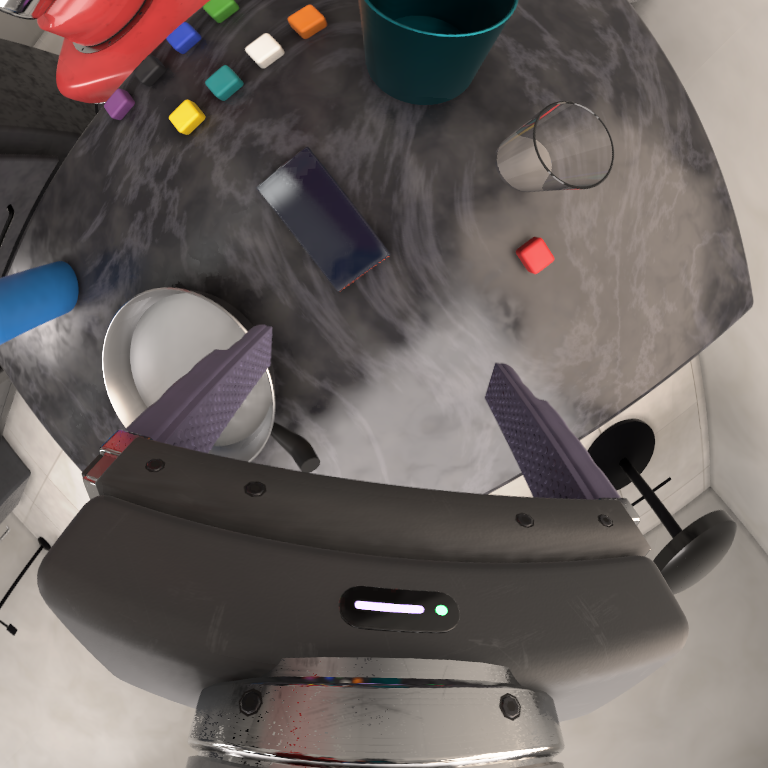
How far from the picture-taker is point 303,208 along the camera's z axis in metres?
0.30

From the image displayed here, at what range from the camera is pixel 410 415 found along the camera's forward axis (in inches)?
15.90

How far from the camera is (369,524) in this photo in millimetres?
67

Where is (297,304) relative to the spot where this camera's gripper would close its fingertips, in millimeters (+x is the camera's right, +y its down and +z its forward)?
(-85, -67, 144)

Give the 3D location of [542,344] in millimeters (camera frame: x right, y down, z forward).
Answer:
(170, -42, 366)

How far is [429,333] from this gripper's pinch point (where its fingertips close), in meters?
0.17

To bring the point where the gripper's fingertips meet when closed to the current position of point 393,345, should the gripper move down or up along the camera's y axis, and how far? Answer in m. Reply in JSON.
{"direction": "up", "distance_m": 0.027}

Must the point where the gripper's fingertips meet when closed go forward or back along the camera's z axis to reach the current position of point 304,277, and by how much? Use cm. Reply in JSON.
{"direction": "forward", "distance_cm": 13.3}

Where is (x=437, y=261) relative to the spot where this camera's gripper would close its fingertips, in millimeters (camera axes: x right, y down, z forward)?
(52, -105, 126)

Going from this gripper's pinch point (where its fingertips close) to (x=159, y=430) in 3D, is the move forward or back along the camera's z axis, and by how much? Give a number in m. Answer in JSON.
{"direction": "back", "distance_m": 0.113}

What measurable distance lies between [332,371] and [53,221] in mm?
422

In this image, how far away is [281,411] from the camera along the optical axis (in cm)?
40.4

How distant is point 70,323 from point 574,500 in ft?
1.80

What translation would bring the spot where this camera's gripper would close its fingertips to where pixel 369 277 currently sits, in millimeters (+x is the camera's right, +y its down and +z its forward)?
(-13, -90, 133)

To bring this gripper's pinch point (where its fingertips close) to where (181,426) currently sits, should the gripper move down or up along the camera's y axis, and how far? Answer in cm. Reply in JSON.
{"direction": "down", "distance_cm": 2.5}

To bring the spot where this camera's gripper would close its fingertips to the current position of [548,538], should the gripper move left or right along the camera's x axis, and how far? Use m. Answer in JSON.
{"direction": "right", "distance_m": 0.036}

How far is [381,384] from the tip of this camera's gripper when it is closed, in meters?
0.18

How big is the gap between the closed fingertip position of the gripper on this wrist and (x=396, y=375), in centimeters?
17.6

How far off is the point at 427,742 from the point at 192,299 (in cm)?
40.0

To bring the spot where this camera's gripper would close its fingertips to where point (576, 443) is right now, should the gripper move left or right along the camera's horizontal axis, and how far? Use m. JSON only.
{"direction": "right", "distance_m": 0.078}
